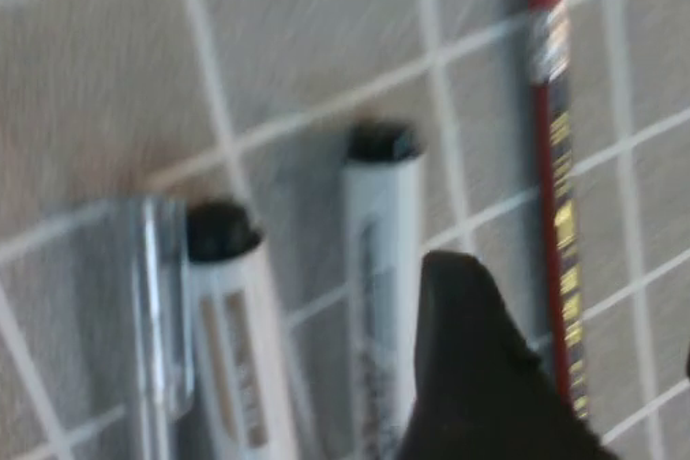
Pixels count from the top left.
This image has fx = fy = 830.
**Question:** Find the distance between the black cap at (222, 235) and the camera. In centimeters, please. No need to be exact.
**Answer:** 16

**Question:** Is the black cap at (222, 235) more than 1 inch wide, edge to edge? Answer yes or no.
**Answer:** No

